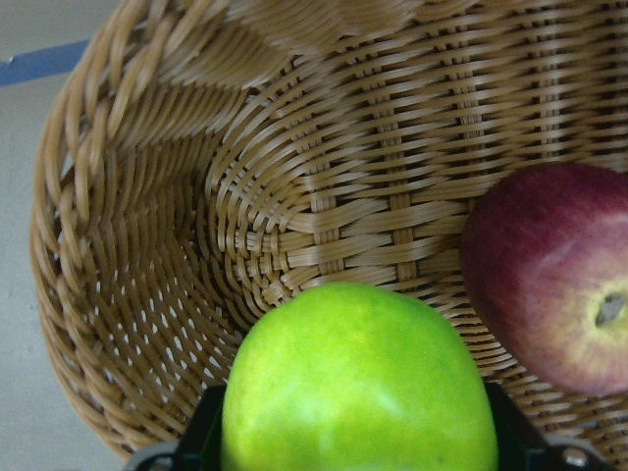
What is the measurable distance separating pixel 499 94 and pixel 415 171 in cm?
4.5

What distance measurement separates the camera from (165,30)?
11.7cm

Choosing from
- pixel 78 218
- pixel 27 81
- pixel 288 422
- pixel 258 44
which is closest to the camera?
pixel 288 422

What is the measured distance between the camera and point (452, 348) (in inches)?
4.57

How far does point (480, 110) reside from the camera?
18.7 centimetres

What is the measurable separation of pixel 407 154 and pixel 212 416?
0.127 metres

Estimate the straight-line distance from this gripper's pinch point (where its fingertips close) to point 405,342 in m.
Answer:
0.060

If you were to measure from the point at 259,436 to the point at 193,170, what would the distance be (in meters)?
0.114

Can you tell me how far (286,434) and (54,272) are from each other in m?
0.087

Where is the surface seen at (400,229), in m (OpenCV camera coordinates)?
(0.038, -0.003, 0.203)

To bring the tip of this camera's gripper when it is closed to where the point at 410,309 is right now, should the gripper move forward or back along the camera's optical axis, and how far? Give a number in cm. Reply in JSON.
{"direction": "back", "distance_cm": 3.8}

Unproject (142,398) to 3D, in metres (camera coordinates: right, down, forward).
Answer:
(-0.064, 0.060, 0.168)

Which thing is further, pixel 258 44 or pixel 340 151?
pixel 340 151

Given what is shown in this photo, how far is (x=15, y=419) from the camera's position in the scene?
23.9 cm

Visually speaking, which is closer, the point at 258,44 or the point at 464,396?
the point at 464,396

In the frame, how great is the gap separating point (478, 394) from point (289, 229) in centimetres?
11.3

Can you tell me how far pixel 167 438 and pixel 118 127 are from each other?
11.5 centimetres

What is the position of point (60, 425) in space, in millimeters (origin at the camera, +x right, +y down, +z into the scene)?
(-136, 101, 241)

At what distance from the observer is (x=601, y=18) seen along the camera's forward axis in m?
0.179

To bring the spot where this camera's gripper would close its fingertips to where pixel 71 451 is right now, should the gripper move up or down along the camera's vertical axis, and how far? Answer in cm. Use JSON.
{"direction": "down", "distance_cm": 6.1}

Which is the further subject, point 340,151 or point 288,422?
point 340,151

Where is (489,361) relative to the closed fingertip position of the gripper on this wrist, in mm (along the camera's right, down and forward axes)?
(75, 6, 69)

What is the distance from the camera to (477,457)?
0.105m

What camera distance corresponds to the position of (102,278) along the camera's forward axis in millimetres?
152

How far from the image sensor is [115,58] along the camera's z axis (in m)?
0.117

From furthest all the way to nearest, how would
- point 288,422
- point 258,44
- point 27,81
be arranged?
point 27,81
point 258,44
point 288,422

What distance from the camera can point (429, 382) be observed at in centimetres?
10.5
